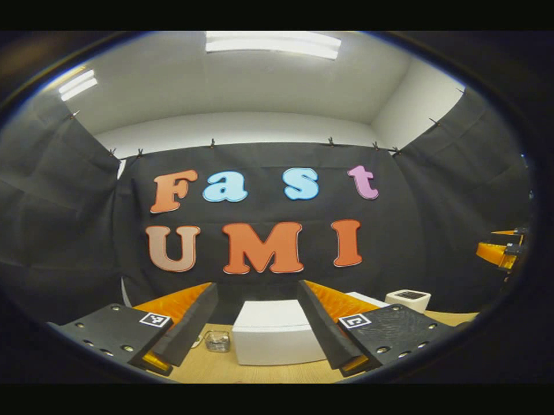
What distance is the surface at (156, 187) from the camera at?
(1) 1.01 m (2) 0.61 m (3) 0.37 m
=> (1)
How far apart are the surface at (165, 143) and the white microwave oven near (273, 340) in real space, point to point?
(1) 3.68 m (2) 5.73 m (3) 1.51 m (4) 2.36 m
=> (4)
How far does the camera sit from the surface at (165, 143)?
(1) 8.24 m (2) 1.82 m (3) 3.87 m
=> (2)
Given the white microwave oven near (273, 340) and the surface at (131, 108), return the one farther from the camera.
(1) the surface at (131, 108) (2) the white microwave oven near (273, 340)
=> (1)
